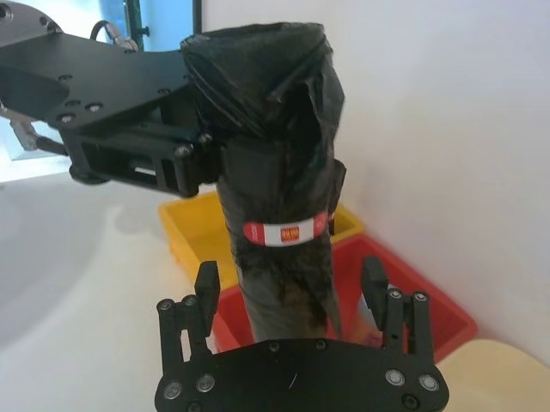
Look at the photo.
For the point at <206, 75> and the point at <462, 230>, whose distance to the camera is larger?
The point at <462, 230>
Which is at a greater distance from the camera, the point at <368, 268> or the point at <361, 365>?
The point at <368, 268>
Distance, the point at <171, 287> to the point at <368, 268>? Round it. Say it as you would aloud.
Thirty-three centimetres
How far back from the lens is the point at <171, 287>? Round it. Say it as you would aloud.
Forty-three centimetres
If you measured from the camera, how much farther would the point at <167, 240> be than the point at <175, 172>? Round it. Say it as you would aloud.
Thirty-eight centimetres
